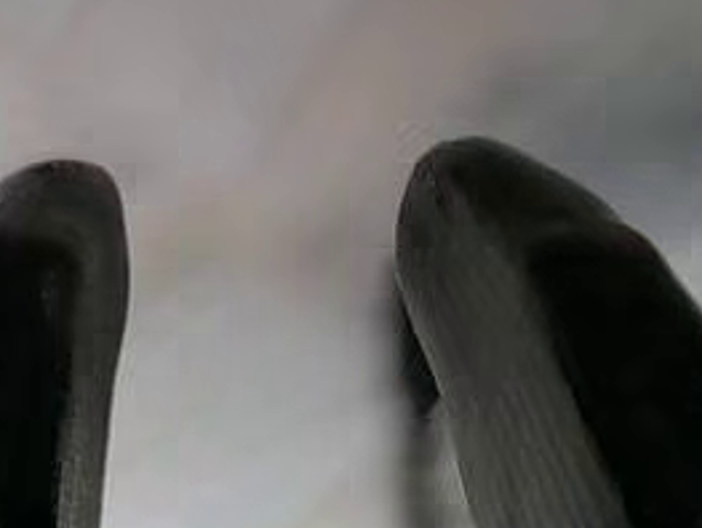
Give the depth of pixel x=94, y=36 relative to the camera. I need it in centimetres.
73.7 cm
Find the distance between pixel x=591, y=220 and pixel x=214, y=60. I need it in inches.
27.0 in
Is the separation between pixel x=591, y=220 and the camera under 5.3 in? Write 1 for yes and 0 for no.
1
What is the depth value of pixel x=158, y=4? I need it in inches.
29.2 in
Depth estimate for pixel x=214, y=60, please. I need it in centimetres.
74.4 cm
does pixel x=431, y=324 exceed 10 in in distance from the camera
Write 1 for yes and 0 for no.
0
